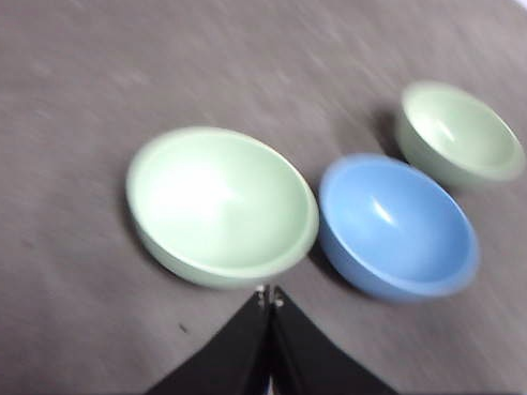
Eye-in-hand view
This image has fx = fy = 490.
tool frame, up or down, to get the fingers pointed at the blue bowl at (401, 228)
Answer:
down
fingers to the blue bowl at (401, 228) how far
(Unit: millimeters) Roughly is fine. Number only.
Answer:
340
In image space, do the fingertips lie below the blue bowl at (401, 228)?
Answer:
yes
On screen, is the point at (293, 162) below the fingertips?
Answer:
no
